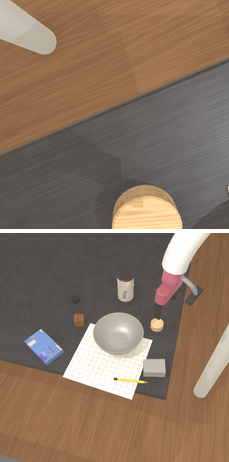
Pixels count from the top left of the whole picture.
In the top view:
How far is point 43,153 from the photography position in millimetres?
215

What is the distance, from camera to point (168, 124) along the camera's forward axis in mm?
210

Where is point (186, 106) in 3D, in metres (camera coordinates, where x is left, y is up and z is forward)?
(-0.053, 0.006, 0.208)

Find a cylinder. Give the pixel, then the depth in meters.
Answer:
(146, 223), 0.191 meters

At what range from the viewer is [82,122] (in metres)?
0.213

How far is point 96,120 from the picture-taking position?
21.1cm

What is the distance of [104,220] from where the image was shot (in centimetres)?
21.9

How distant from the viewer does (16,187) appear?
0.219 meters

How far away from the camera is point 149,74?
1.051 m

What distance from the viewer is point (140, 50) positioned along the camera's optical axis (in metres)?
1.044
